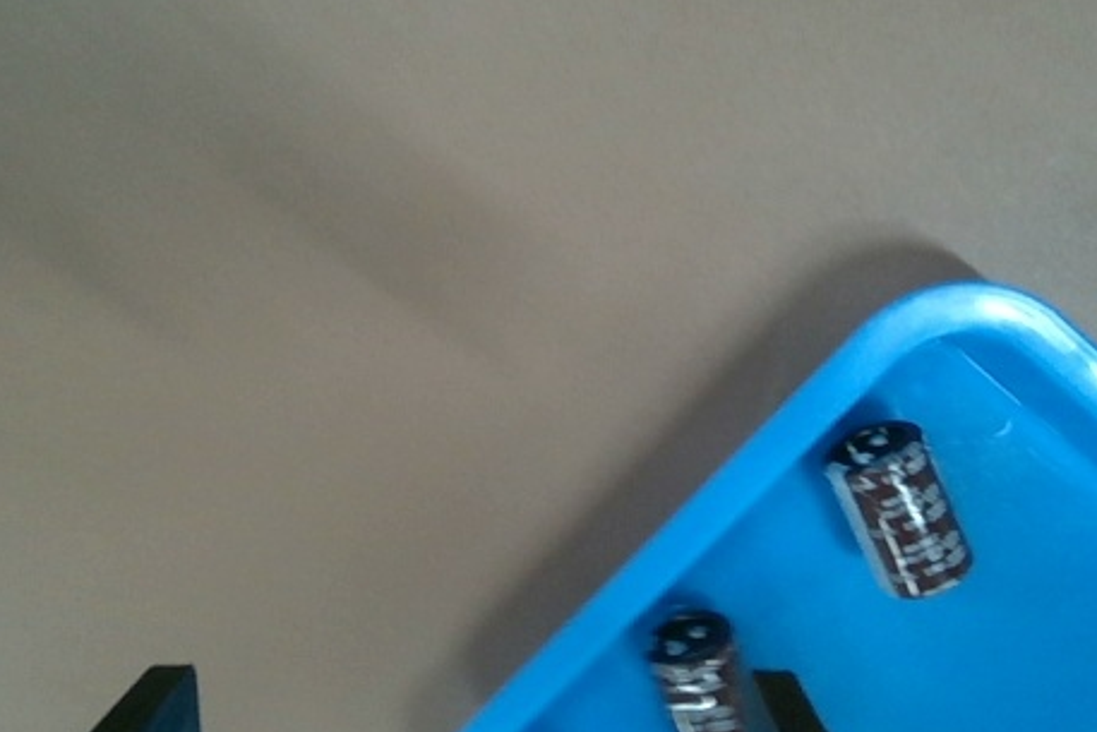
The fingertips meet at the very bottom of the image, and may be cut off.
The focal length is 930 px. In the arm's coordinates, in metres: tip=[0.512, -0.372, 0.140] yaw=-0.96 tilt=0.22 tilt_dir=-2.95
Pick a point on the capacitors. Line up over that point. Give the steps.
Capacitors: pixel (702, 704)
Where the gripper would land: (538, 430)
Offset right in the image ≈ 0.052 m
Offset up in the image ≈ -0.083 m
Image right, in the arm's axes = (cos(yaw), sin(yaw)) = (cos(-0.96), sin(-0.96)) = (0.574, -0.819)
Image up, in the arm's axes = (-sin(yaw), cos(yaw)) = (0.819, 0.574)
Move = offset right × image right + offset up × image up = 0.052 × (0.574, -0.819) + (-0.083) × (0.819, 0.574) = (-0.038, -0.090) m
Target = tip + move = (0.512, -0.372) + (-0.038, -0.090) = (0.474, -0.462) m
Distance to move = √((-0.038)² + (-0.090)²) = 0.098 m
Lined up before moving (within 0.02 m)? 0.098 ≥ 0.02, so no
